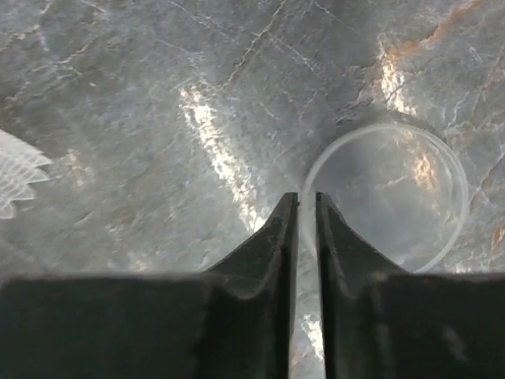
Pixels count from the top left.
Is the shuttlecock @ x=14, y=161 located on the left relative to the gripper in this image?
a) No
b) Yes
b
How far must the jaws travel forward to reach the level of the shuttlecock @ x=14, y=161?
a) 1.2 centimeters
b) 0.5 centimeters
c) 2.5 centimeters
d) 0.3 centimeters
c
